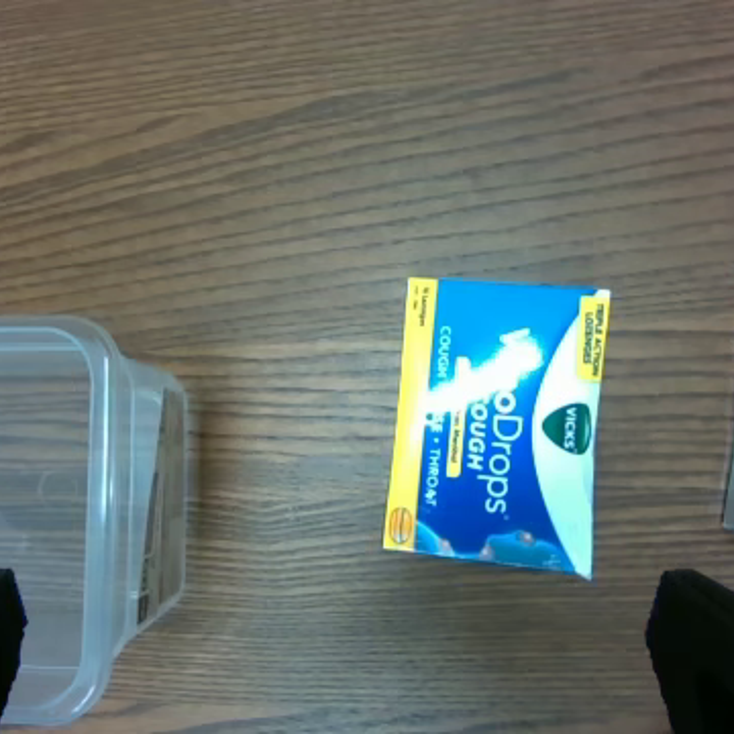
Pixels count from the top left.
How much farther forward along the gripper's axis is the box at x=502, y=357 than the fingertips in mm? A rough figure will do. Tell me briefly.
Close to 171 mm.
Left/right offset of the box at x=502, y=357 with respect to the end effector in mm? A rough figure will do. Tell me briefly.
69 mm right.
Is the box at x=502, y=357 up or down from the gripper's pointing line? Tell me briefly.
It's down.
